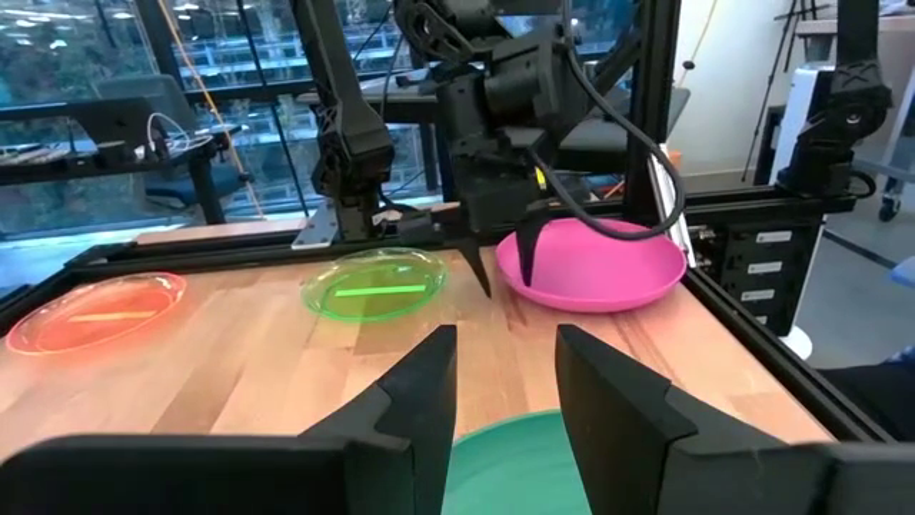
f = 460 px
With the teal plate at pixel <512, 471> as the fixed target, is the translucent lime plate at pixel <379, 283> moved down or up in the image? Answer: down
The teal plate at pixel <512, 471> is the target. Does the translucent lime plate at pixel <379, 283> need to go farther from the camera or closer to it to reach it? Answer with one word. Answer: closer
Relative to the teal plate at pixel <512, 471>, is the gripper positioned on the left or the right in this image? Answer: left
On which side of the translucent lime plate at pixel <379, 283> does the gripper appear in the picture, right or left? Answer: right
